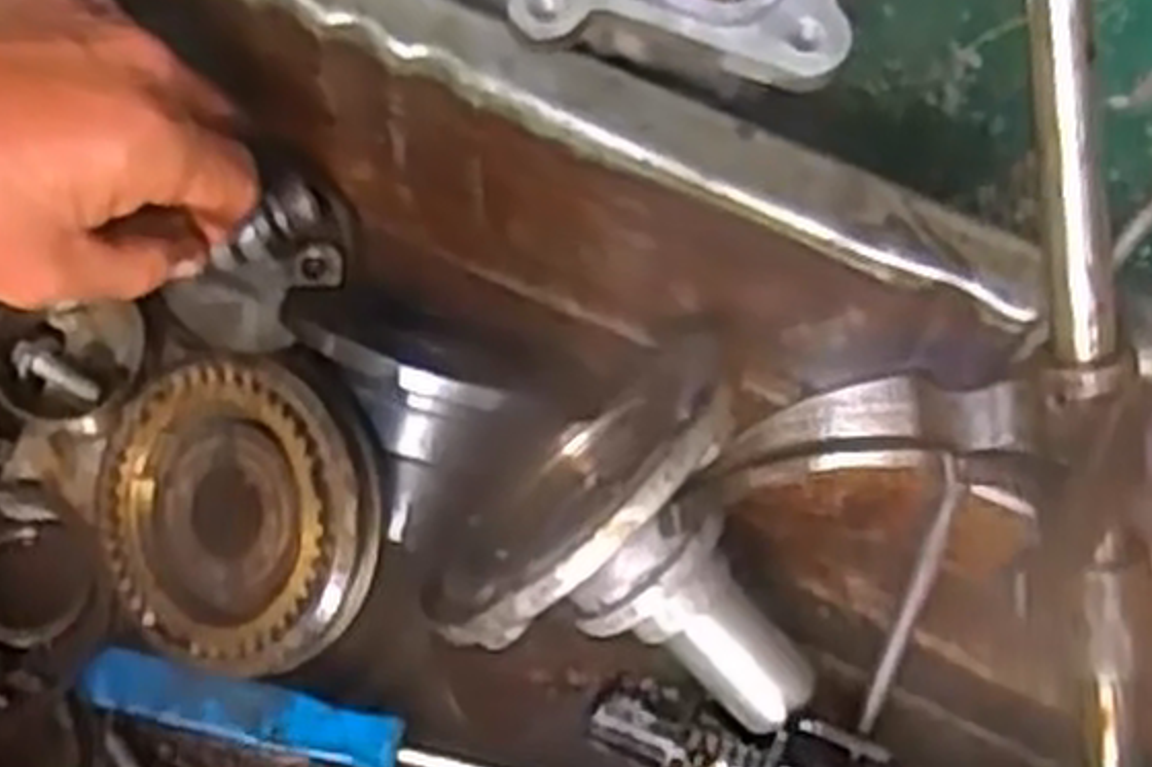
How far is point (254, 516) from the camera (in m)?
0.465
